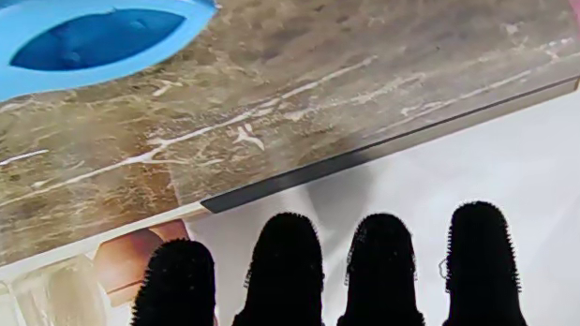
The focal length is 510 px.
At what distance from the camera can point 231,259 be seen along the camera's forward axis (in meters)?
0.60

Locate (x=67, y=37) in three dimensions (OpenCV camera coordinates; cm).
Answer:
(-6.7, -3.8, 18.0)

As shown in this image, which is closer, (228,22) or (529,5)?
(228,22)

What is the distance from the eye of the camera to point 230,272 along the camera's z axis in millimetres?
601

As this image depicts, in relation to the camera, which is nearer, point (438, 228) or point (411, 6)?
point (411, 6)

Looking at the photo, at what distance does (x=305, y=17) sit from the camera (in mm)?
245

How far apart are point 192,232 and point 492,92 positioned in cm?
36.4

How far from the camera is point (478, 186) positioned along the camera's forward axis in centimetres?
60.8

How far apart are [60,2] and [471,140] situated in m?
0.55

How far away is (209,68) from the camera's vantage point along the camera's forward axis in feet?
0.87

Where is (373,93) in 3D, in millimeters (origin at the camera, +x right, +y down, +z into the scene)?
(62, -50, 375)

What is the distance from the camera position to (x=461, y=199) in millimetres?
606

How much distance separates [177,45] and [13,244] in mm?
350

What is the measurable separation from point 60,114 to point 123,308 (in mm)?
389

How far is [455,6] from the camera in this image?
0.28 m

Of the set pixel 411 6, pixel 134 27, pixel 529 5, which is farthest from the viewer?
pixel 529 5

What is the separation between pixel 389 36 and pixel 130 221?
1.065 ft

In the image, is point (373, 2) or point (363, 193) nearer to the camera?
point (373, 2)

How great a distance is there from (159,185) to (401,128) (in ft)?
0.76

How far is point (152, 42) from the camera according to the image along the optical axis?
0.591 feet

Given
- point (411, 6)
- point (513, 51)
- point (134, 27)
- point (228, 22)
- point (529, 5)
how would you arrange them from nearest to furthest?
point (134, 27) → point (228, 22) → point (411, 6) → point (529, 5) → point (513, 51)

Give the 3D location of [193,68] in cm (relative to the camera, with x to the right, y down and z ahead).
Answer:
(-4.3, -4.4, 26.0)

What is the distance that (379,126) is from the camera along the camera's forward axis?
474 mm
